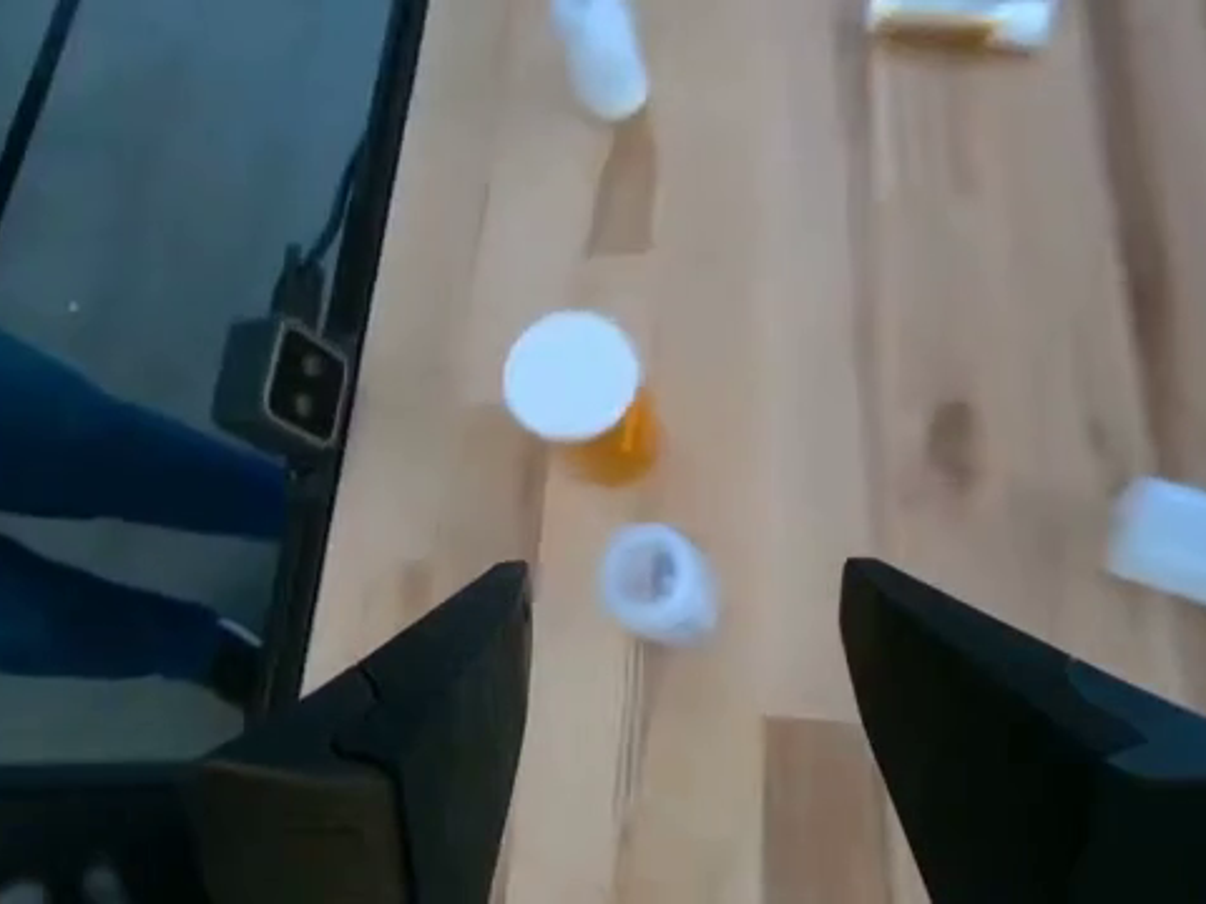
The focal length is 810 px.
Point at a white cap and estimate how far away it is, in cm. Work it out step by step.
Location: (569, 362)
Opposite edges: (503, 376), (639, 376)
Apparent size = 639 - 503 = 136 px
Physical size ~ 4.6 cm
Depth = focal length * physical size / apparent size = 810 * 4.6 / 136 = 27.4 cm
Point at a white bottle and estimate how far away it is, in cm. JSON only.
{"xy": [1199, 543], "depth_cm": 24.2}
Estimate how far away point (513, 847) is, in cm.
28.9
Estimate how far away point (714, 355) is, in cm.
32.9
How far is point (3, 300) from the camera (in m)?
1.549
